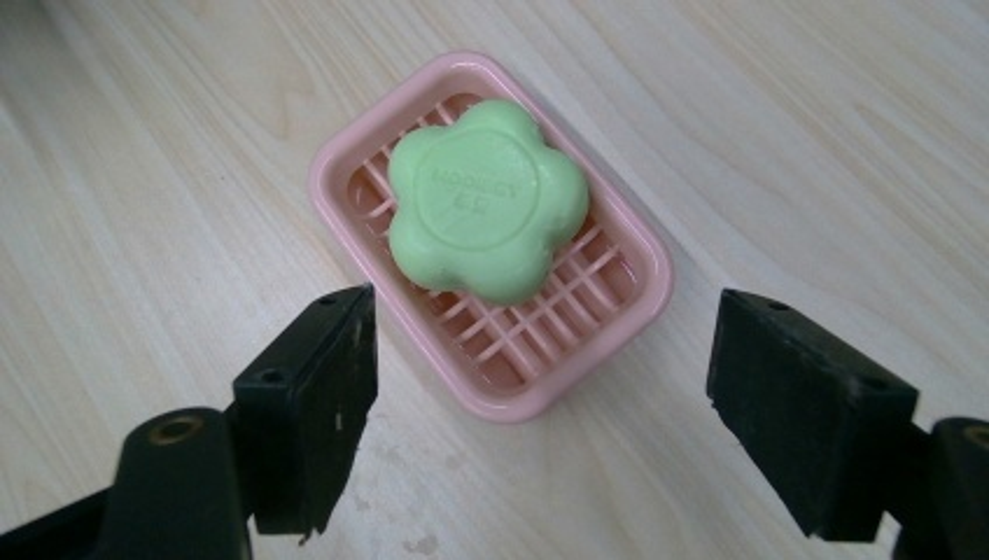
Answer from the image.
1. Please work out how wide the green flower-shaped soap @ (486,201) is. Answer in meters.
roughly 0.063 m
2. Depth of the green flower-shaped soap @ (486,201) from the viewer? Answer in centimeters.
roughly 15.3 cm
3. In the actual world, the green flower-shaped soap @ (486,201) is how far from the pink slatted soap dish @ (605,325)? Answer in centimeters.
roughly 5.7 cm
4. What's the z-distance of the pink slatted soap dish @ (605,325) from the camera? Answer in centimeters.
roughly 16.8 cm
